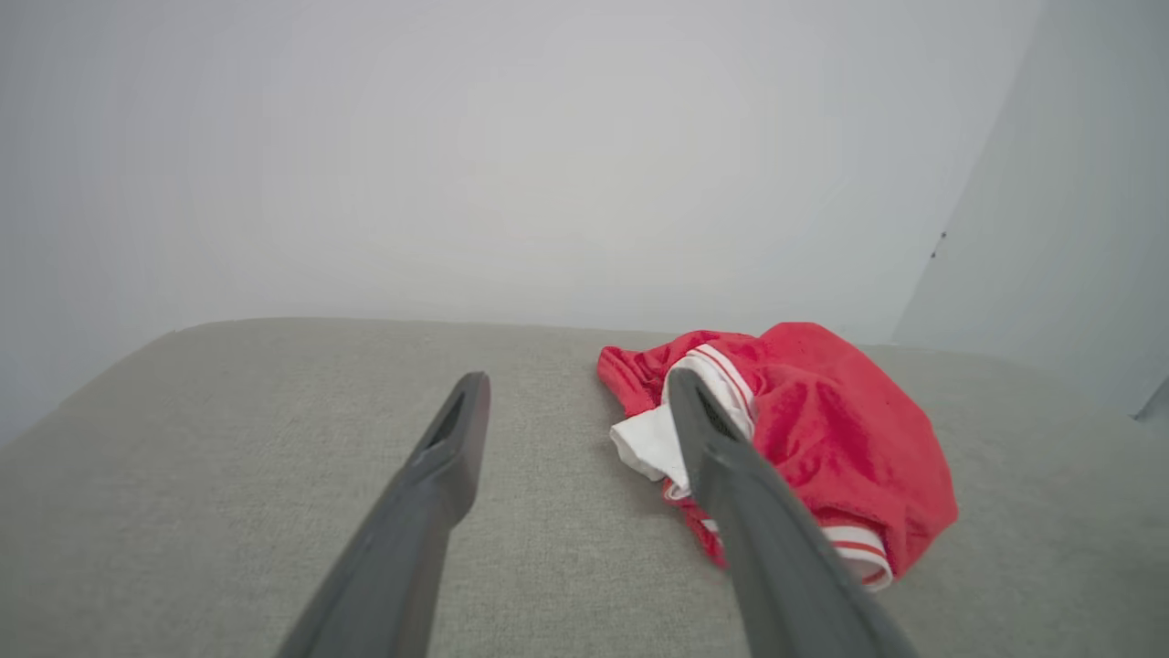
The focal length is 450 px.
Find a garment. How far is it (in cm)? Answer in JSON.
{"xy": [837, 428], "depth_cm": 23.7}
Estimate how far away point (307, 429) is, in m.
0.308
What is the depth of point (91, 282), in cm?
52.5
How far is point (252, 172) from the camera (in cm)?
49.9
